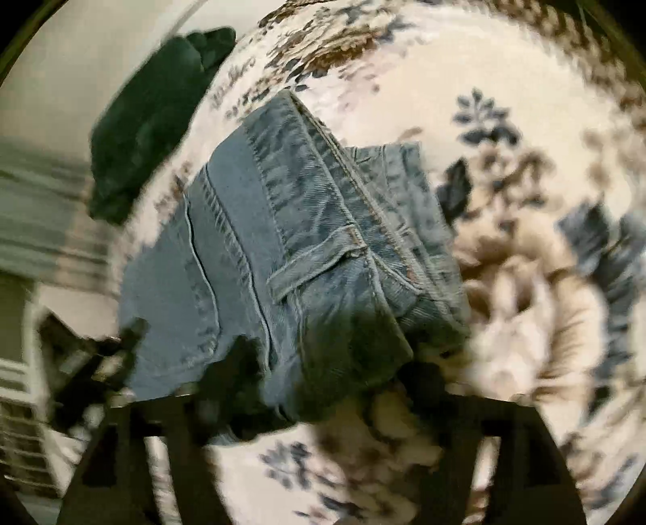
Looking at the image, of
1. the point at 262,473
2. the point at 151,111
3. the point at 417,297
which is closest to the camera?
the point at 417,297

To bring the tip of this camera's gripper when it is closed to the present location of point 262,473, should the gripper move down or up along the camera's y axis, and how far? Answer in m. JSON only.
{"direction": "down", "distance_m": 0.228}

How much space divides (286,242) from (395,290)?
67mm

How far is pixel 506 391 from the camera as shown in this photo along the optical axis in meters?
0.09

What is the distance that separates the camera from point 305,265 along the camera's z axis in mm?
127

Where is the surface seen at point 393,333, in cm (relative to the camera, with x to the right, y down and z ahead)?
(3.0, 2.5, 10.0)

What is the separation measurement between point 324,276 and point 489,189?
11.0 centimetres

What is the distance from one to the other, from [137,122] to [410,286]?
2.919ft

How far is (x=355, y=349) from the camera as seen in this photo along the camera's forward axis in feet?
0.36

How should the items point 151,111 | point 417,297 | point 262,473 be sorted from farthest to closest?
point 151,111, point 262,473, point 417,297

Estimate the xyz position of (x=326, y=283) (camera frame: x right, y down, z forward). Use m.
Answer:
(0.002, 0.005, 0.119)

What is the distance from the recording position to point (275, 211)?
14.2 centimetres

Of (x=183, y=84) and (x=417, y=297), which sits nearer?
(x=417, y=297)

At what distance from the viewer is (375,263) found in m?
0.11

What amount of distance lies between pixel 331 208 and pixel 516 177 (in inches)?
4.41

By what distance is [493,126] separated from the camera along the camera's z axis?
0.11 m

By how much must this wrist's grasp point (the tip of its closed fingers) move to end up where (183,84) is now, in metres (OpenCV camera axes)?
(-0.488, -0.702, 0.445)

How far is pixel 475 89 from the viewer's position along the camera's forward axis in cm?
11.5

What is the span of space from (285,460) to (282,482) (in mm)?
42

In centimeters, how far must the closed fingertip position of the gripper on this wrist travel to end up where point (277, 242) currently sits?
6.2

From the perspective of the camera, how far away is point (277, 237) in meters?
0.14

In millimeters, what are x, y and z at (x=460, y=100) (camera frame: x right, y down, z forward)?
(98, -124, 123)

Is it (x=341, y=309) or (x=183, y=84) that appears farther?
(x=183, y=84)

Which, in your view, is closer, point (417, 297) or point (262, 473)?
point (417, 297)

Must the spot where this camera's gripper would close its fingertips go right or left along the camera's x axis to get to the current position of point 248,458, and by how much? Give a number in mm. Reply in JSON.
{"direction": "left", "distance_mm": 103}

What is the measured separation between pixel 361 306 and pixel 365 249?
1.01 inches

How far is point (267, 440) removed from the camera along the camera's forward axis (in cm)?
24.5
